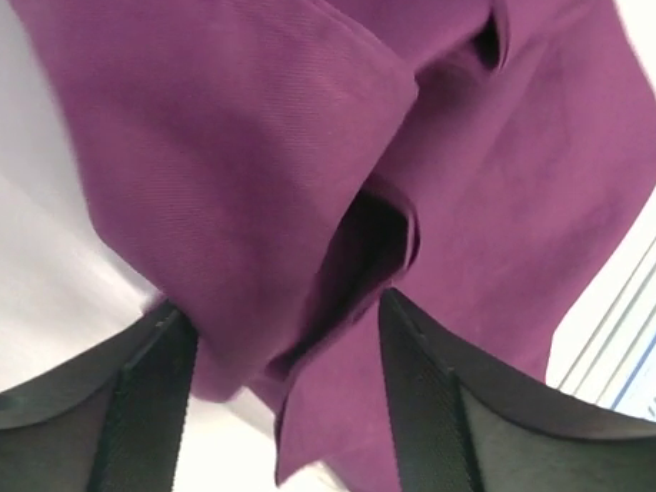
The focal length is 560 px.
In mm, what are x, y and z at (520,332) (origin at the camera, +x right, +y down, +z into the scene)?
(94, 42, 281)

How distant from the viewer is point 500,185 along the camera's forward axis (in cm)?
27.4

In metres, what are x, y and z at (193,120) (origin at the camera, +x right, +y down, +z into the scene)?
(-0.031, -0.029, 0.127)

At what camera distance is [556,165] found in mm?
289

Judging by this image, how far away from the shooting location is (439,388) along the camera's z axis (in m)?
0.096

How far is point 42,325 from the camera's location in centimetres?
21.6

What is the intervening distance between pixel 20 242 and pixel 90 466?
0.529 ft

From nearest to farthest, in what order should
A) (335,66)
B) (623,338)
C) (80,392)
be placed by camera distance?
(80,392), (335,66), (623,338)

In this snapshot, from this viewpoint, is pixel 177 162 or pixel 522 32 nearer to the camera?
pixel 177 162

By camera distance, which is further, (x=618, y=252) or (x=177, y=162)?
(x=618, y=252)

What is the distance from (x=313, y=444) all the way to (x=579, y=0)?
0.691 feet

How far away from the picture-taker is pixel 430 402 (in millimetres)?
102

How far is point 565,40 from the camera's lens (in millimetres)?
277

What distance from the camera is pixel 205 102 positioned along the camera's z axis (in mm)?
126

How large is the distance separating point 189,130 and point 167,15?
0.026m

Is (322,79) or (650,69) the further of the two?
(650,69)

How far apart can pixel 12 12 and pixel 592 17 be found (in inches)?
10.39

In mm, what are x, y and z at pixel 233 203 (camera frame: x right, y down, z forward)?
(-23, -10, 132)

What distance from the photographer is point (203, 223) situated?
0.432ft

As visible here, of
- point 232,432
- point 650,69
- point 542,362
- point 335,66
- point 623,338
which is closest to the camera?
point 335,66

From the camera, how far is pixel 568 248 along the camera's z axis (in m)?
0.291

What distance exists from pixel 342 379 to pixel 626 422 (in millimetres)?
167

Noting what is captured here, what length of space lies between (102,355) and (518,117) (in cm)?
23.5
